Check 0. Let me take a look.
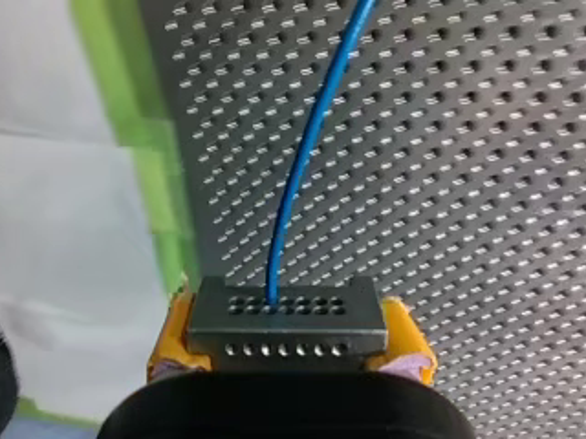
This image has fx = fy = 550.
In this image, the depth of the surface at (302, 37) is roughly 35.6 centimeters.
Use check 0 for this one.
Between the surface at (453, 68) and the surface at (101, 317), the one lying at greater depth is the surface at (101, 317).
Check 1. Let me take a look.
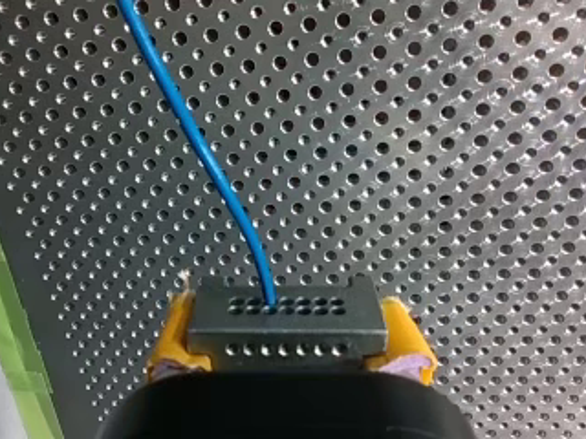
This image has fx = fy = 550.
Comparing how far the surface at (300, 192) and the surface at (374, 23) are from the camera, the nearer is the surface at (374, 23).
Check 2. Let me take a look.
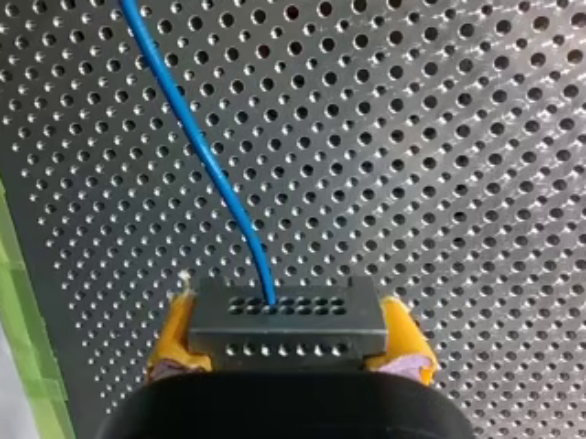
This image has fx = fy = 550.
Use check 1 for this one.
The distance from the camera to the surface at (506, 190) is 36.7 centimeters.
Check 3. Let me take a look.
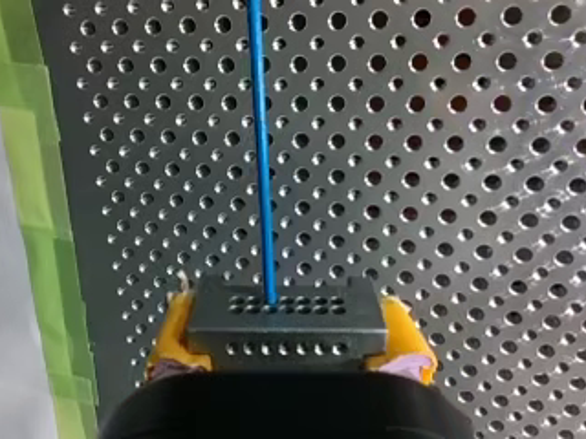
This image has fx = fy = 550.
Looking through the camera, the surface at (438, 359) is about 34.0 centimeters away.
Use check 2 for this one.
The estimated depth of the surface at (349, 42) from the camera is 33.7 centimeters.
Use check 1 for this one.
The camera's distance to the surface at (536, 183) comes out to 36.2 centimeters.
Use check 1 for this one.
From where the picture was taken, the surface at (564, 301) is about 40.1 centimeters away.
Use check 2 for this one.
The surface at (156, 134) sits 38.0 centimeters from the camera.
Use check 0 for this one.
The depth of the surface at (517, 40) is 32.9 centimeters.
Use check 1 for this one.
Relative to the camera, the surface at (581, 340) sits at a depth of 41.5 centimeters.
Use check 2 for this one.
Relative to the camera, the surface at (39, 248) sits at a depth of 43.9 centimeters.
